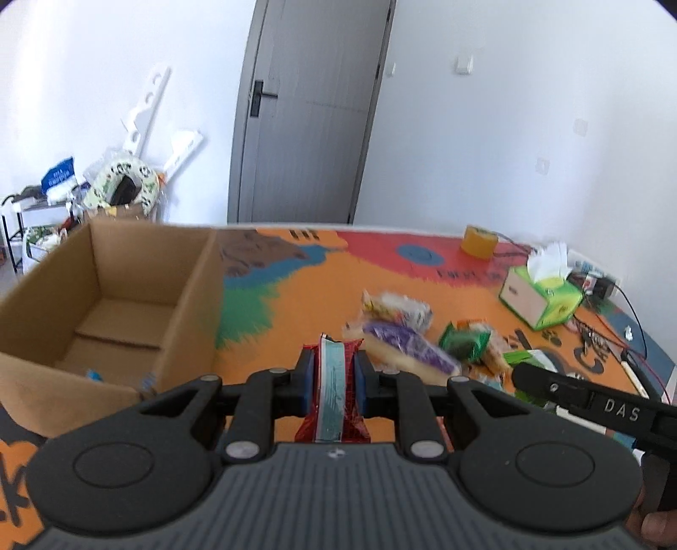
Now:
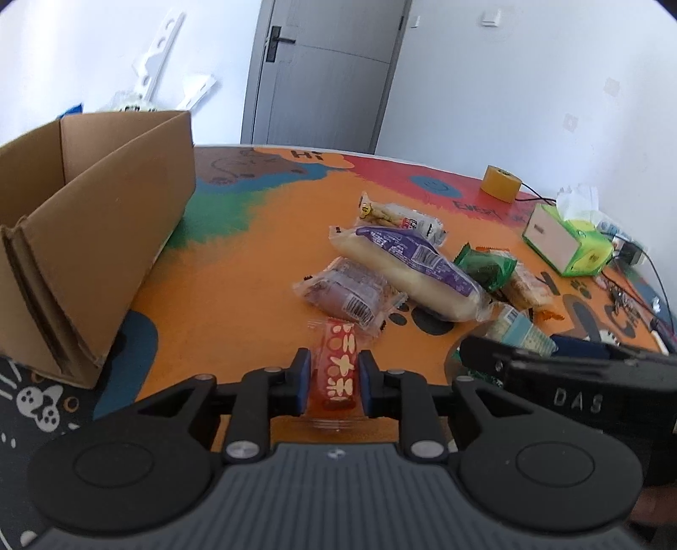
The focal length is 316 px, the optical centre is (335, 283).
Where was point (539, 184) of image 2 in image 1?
[514, 229]
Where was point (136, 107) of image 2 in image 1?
[127, 165]
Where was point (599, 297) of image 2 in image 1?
[569, 341]
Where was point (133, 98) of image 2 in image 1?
[124, 155]
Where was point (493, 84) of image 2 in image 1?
[468, 133]
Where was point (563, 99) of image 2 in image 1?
[535, 144]
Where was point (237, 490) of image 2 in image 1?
on the gripper
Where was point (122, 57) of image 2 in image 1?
[110, 111]
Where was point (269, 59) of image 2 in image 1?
[253, 115]
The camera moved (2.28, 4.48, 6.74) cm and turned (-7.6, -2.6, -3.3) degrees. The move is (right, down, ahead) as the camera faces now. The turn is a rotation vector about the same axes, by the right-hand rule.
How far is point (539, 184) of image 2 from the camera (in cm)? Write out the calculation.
In image 1: (514, 229)
Lens distortion: too large to triangulate
Estimated depth ≈ 82.0 cm
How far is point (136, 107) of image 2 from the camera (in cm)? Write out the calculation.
In image 1: (127, 165)
Lens distortion: too large to triangulate
Estimated depth ≈ 110.2 cm
